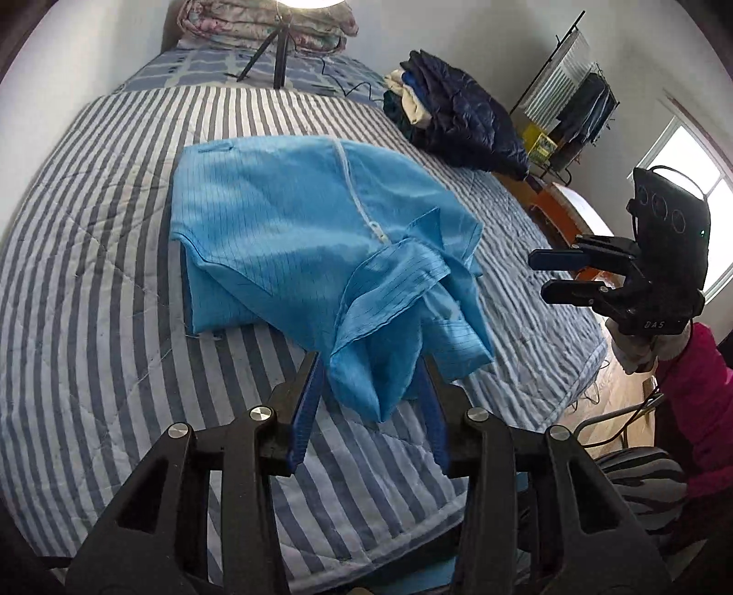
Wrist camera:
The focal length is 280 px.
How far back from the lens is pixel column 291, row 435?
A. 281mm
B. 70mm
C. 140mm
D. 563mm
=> B
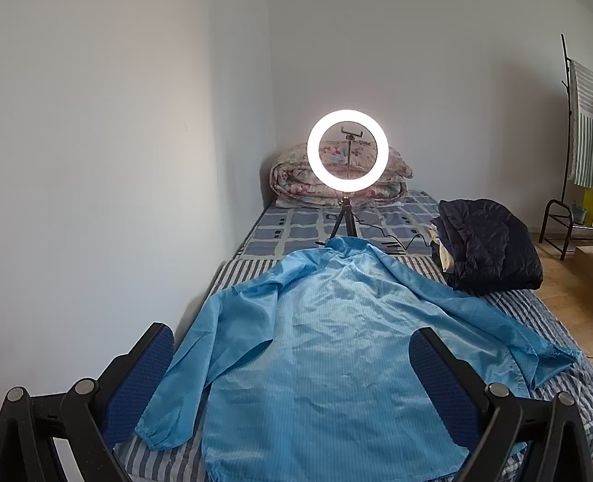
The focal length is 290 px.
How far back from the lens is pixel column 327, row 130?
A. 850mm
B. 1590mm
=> A
